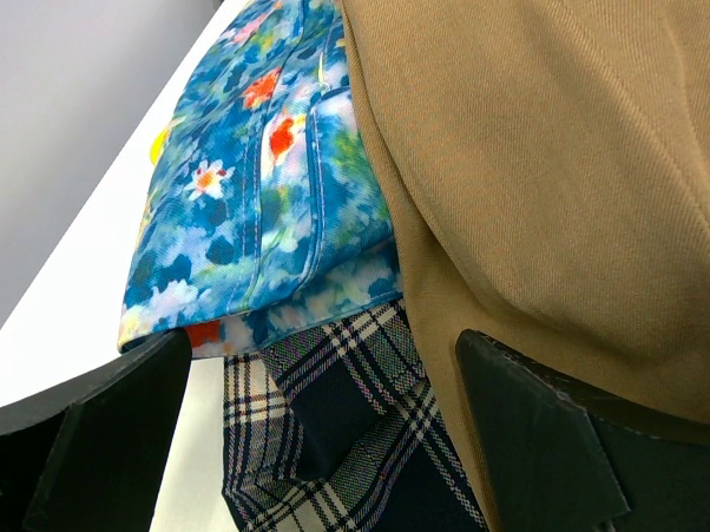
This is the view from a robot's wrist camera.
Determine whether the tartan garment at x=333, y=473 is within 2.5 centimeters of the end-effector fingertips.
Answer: nope
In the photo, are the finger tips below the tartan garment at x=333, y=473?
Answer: nope
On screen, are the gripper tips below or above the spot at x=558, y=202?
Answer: below
